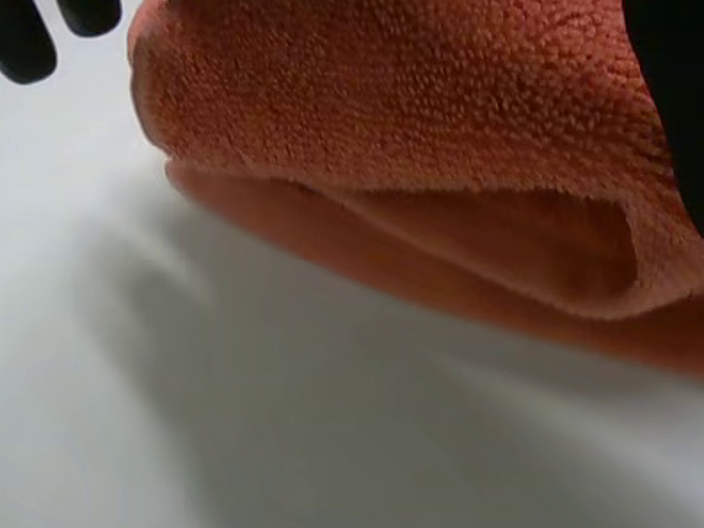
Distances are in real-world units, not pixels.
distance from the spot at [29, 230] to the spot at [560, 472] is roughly 19.7 centimetres
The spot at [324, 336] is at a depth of 17.4 centimetres.
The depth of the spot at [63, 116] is 30.7 centimetres.
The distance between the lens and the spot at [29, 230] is 24.6 centimetres.
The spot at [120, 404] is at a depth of 17.4 centimetres.
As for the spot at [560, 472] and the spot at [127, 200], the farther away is the spot at [127, 200].
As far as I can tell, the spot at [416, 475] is 14.6 centimetres from the camera.
